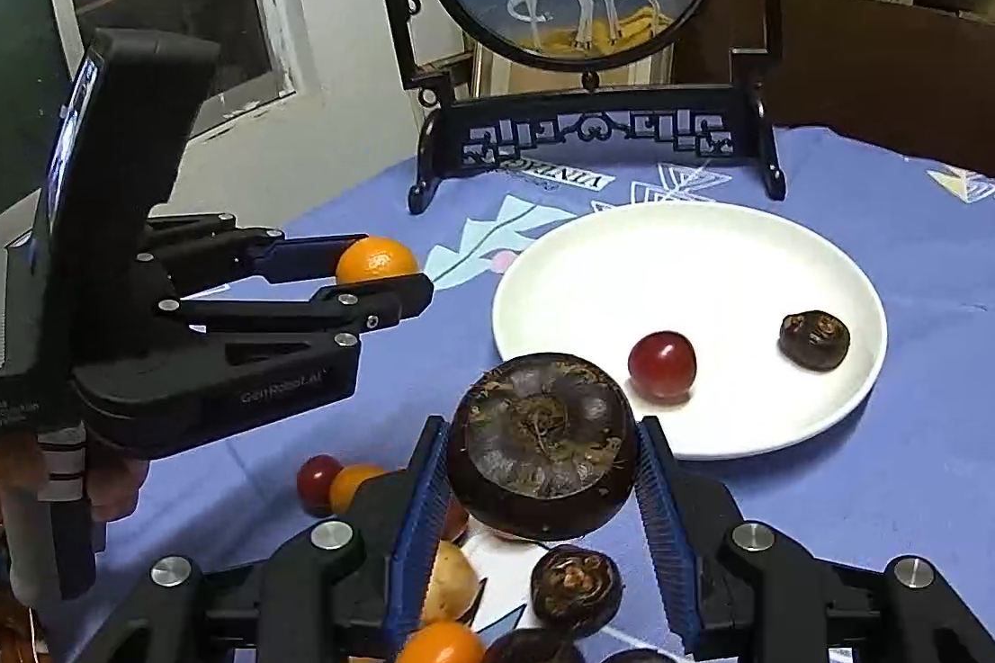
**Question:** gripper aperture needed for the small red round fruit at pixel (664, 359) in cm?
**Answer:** 3.8 centimetres

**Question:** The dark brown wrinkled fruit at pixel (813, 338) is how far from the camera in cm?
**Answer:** 30.6 centimetres

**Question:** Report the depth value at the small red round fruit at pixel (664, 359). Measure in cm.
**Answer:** 29.3 centimetres

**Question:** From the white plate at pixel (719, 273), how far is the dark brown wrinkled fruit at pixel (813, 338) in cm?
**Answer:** 11.1 centimetres

